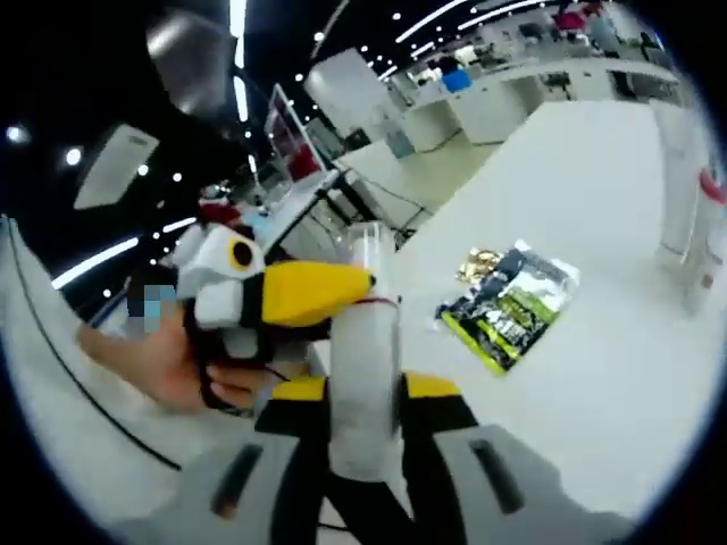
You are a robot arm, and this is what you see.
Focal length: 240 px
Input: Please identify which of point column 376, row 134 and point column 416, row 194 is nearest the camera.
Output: point column 416, row 194
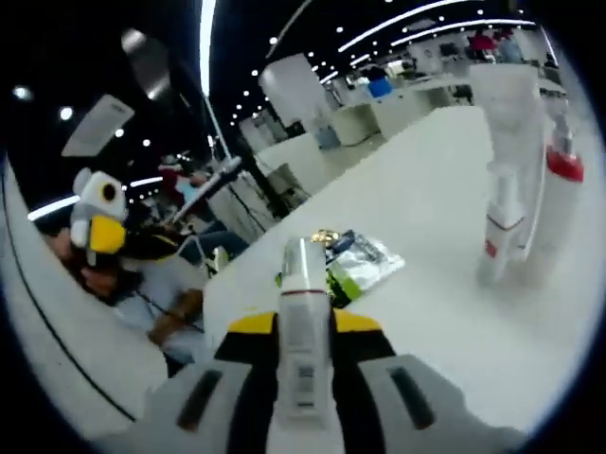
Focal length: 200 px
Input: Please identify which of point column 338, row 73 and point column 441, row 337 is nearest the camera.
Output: point column 441, row 337
